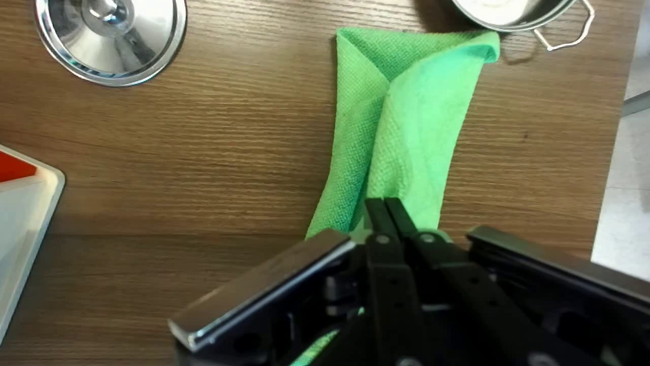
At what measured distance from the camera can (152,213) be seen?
283mm

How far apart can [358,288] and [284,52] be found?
0.19m

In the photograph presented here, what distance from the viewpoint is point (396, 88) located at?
0.22 m

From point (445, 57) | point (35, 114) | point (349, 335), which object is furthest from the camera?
point (35, 114)

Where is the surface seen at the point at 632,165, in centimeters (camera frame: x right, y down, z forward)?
(82.6, -4.9, 100.3)

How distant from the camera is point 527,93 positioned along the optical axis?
0.900 ft

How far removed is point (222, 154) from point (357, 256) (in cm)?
18.0

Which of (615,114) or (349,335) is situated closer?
(349,335)

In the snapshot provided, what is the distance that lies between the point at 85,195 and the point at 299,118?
170 millimetres

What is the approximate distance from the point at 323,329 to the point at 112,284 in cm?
24.2

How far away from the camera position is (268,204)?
0.28 m

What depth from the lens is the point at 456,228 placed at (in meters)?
0.29

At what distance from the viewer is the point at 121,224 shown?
0.28 meters

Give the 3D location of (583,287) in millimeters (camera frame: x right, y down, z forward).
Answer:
(71, 28, 102)

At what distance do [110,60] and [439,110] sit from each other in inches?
8.84

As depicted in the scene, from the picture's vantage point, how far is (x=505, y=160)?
281 mm

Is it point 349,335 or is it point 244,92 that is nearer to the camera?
point 349,335

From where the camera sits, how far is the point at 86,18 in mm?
249

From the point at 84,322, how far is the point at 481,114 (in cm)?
34.7

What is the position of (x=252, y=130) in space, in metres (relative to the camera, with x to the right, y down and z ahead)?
(-0.054, -0.039, 0.274)

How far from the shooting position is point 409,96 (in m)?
0.22

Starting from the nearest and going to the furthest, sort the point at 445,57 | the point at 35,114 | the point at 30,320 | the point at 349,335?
1. the point at 349,335
2. the point at 445,57
3. the point at 35,114
4. the point at 30,320
